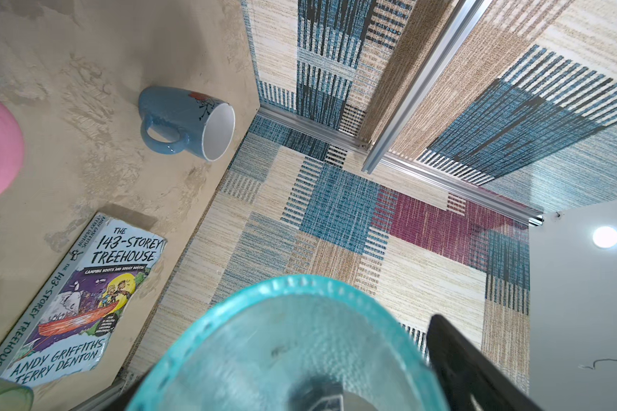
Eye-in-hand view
- My camera shows the book; should I move up or down in this frame to point straight at it?
= down
- The gripper needs to line up with the teal cup at pixel (192, 118); what side-to-side move does that take? Use millimetres.
= left: 170
- Relative to where the hand is now, is the book left or right?
= left
- Along the gripper frame's vertical axis, how far is the teal cup at pixel (192, 118) from where the gripper points? Use millimetres.
= up: 27
